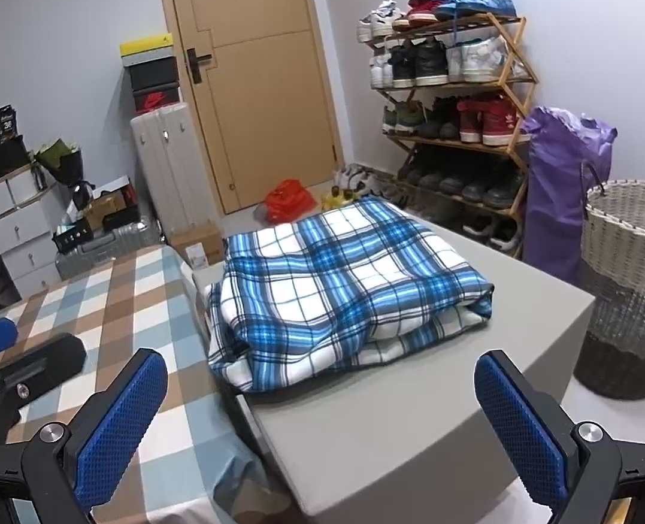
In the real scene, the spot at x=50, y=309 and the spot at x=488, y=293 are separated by 0.80 metres, point to point.
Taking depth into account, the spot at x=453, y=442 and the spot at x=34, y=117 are 2.17 metres apart.
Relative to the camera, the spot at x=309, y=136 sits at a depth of 2.22 metres.
